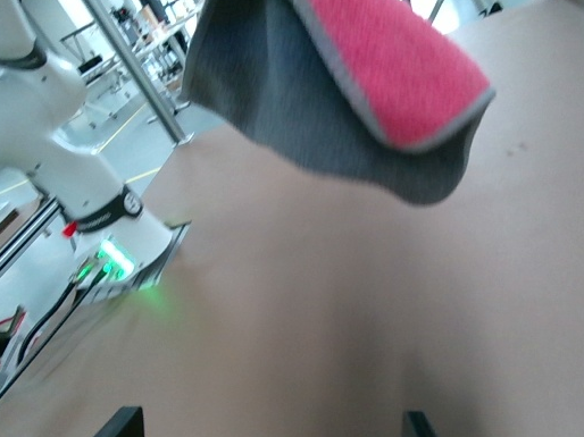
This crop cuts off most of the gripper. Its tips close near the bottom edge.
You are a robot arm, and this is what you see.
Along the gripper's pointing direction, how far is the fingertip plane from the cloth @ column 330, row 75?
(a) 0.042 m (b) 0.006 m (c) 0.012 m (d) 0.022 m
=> a
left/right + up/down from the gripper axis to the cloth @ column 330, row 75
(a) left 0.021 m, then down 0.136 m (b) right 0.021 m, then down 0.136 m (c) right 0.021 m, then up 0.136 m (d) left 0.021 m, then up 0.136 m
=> c
